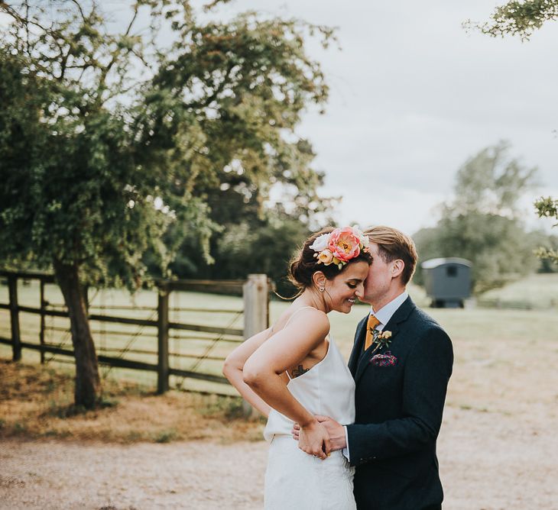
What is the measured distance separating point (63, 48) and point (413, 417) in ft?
24.6

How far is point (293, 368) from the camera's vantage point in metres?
2.46

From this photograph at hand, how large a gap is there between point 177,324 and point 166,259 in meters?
1.27

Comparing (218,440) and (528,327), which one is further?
(528,327)

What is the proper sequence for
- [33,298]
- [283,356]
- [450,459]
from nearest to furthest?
[283,356], [450,459], [33,298]

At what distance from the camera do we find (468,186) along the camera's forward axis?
1849 inches

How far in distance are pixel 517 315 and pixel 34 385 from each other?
953 inches

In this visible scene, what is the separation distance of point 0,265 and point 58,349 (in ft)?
8.51

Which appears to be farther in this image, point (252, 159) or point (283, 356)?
point (252, 159)

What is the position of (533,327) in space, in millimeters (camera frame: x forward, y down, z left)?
(23078, 2715, -9583)

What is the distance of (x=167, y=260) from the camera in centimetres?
902

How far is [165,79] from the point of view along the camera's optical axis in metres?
8.42

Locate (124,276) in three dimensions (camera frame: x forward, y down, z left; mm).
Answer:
(8906, 316, 2234)

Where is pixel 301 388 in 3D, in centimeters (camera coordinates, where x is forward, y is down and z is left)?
(247, 54, -9)

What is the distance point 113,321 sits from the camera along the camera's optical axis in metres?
10.7

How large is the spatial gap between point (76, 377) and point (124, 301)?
20.8 metres

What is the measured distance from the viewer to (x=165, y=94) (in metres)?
7.75

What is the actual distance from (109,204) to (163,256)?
1.36 meters

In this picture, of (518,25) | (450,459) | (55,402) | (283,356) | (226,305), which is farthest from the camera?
(226,305)

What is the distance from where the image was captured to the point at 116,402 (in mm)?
9203

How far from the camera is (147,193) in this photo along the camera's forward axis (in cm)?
823

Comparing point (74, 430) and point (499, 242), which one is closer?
point (74, 430)

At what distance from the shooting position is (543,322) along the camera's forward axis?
82.6 ft
